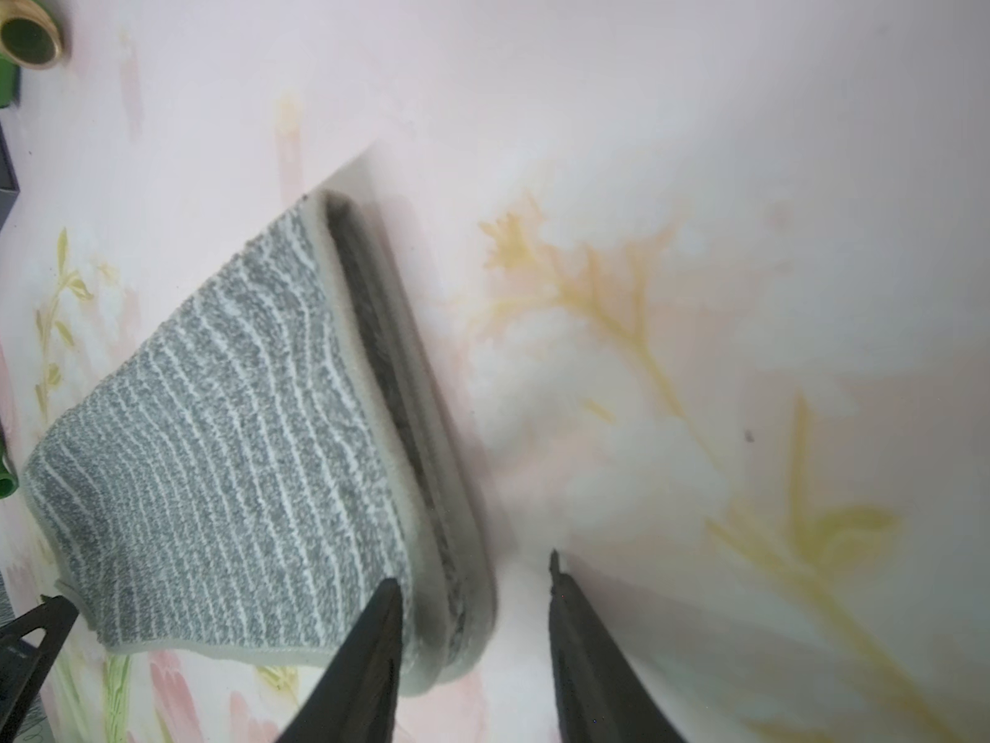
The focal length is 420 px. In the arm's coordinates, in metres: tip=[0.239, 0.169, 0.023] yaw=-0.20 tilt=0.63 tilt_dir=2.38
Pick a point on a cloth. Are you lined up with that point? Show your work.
Cloth: pixel (249, 478)
Where the gripper would land if lowered vertically: (501, 573)
Offset right in the picture ≈ -0.089 m
Offset up in the picture ≈ 0.010 m
Picture right, in the arm's axes = (cos(yaw), sin(yaw)) = (cos(-0.20), sin(-0.20)) = (0.980, -0.199)
Picture up, in the arm's axes = (-sin(yaw), cos(yaw)) = (0.199, 0.980)
Move = offset right * picture right + offset up * picture up = -0.089 * (0.980, -0.199) + 0.010 * (0.199, 0.980) = (-0.085, 0.028) m
New position = tip + move = (0.239, 0.169) + (-0.085, 0.028) = (0.154, 0.197) m
Distance to move = sqrt((-0.085)^2 + 0.028^2) = 0.089 m
Lined up (within 0.02 m)? 0.089 >= 0.02, so no
